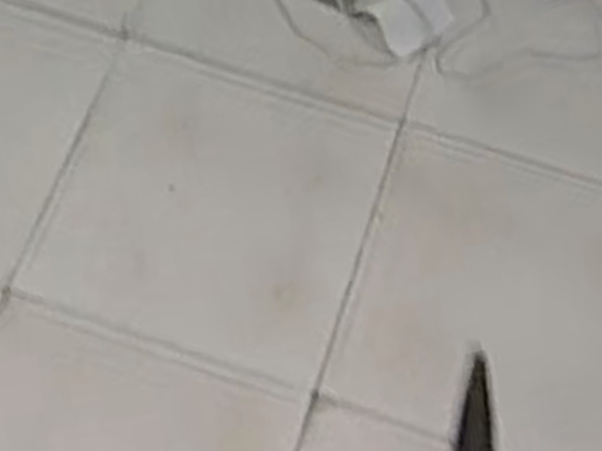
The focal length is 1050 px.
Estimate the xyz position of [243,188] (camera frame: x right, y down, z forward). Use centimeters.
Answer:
(-7.4, -4.8, 135.1)

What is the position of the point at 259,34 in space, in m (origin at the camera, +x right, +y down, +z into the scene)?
(-0.056, -0.261, 1.432)

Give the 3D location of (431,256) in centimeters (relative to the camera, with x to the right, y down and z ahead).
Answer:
(16.4, 4.0, 133.7)

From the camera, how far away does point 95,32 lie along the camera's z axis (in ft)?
4.658

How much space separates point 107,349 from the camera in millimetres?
1250

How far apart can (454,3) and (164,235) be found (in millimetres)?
528

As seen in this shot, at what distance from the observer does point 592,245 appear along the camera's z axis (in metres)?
1.353

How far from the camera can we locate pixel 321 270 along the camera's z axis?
52.11 inches

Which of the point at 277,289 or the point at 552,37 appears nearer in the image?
the point at 277,289

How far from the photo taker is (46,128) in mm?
1355

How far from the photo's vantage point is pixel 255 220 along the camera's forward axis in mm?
1340

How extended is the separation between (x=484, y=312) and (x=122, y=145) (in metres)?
0.505

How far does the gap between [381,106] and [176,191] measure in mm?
295

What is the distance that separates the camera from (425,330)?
1.309m

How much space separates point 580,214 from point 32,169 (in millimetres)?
705

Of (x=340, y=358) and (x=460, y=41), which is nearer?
(x=340, y=358)

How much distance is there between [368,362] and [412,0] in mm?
517

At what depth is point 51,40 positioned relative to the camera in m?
1.410

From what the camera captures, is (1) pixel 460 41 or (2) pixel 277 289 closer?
(2) pixel 277 289

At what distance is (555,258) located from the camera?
134.9cm

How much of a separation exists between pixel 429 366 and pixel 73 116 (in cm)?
55.7
